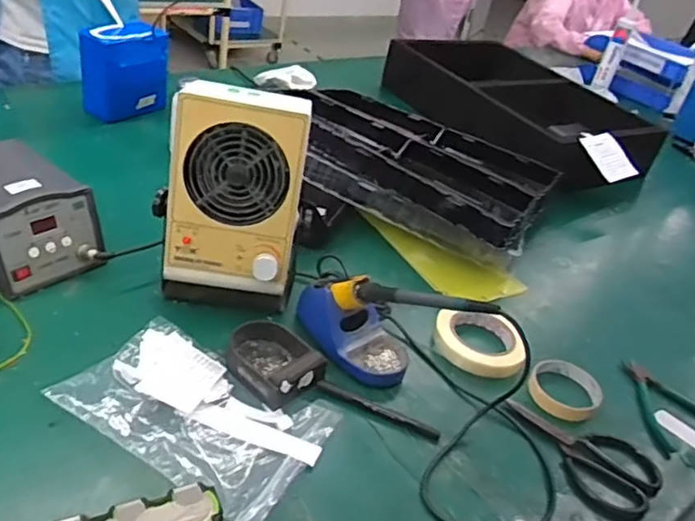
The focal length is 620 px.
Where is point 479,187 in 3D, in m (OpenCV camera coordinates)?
(0.210, -0.116, 0.982)

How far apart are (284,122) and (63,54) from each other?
785 mm

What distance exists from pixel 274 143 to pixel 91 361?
0.29 meters

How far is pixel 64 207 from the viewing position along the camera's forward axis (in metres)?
0.71

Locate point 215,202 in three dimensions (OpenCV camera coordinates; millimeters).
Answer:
(-143, -63, 666)

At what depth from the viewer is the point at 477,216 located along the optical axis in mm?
851

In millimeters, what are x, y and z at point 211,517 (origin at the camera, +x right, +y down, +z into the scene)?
(-82, 155, 370)

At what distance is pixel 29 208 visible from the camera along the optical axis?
26.88 inches

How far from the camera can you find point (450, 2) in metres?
2.33

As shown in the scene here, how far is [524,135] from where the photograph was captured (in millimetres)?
1187

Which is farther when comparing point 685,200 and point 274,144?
point 685,200

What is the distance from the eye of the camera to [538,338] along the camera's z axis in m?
0.81

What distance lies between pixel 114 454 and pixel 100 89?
2.352ft

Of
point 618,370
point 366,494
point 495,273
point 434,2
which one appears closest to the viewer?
point 366,494

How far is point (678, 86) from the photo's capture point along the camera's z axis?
1638 millimetres

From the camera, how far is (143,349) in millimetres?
642

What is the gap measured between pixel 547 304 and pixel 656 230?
1.443ft

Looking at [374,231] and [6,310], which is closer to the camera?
[6,310]

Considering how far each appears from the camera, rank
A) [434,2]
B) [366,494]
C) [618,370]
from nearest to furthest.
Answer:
1. [366,494]
2. [618,370]
3. [434,2]

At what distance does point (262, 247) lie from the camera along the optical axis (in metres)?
0.69

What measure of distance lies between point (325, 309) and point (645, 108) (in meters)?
1.36

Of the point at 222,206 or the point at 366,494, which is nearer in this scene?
the point at 366,494

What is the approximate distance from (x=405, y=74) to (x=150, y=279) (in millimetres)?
867
